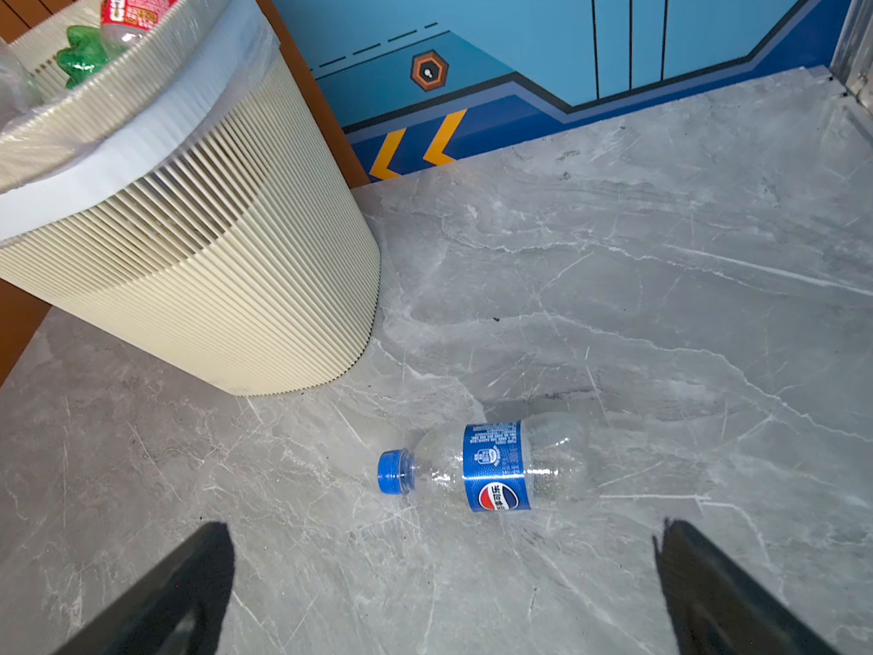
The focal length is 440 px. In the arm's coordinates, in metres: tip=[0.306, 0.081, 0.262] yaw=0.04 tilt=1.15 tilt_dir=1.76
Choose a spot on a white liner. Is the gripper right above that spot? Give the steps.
White liner: at (108, 166)
Going straight down, the gripper lands at: (566, 616)
Error right in the picture ~ -0.180 m
Error up in the picture ~ 0.178 m
Picture right, in the arm's axes = (cos(yaw), sin(yaw)) = (cos(0.04), sin(0.04)) = (0.999, 0.040)
Picture up, in the arm's axes = (-sin(yaw), cos(yaw)) = (-0.040, 0.999)
Move = error right * picture right + error up * picture up = -0.180 * (0.999, 0.040) + 0.178 * (-0.040, 0.999) = (-0.187, 0.171) m
New position = tip + move = (0.306, 0.081) + (-0.187, 0.171) = (0.119, 0.252) m
Length of the move = sqrt((-0.187)**2 + 0.171**2) = 0.253 m
Lined up (within 0.02 m)? 0.253 >= 0.02, so no
